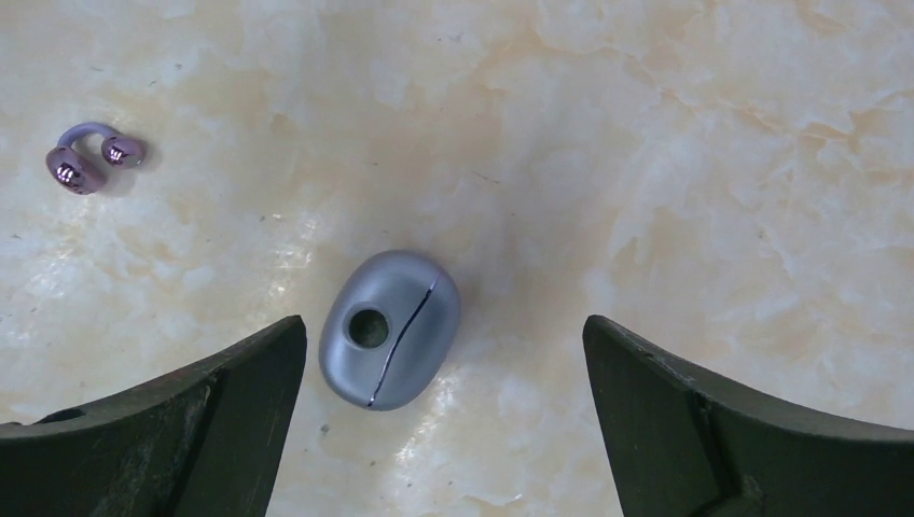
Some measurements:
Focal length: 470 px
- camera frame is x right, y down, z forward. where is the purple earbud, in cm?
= [-13.9, -3.2, 16.7]
